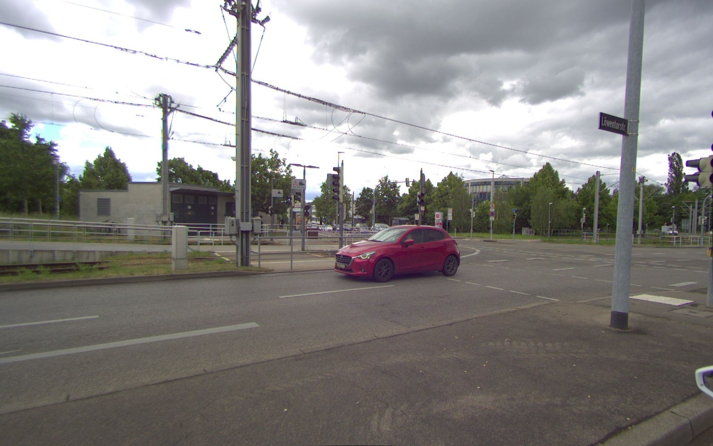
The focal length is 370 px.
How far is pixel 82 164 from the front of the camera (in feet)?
131

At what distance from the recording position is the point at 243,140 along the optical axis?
11155mm

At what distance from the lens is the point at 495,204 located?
185ft

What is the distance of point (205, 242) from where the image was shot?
19517 mm

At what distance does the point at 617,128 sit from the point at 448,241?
646 cm

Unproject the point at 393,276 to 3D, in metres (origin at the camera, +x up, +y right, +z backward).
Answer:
(-1.34, 0.95, -10.01)

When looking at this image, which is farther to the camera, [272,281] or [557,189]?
[557,189]

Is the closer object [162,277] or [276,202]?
[162,277]

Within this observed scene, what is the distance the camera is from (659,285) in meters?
9.36

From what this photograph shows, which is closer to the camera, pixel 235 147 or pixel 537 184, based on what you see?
pixel 235 147

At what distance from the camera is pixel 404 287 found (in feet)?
28.5

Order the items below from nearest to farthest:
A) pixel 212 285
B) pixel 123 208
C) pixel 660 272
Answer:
pixel 212 285 < pixel 660 272 < pixel 123 208

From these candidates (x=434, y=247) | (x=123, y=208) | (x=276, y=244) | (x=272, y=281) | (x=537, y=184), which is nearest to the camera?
(x=272, y=281)

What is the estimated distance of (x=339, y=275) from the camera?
991cm

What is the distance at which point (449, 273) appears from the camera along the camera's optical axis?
36.0 ft

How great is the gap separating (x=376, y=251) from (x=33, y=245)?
12.7 m

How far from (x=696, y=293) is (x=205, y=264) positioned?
40.9 feet

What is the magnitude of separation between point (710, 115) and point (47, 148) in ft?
112

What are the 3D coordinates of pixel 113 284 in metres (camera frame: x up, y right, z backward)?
(-1.24, -5.36, -7.99)

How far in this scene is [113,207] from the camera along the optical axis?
91.6 feet

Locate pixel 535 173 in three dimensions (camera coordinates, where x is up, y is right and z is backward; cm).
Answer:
(942, 3301, -6836)

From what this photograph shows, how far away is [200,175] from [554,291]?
58.3 m

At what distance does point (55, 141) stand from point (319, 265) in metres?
25.9
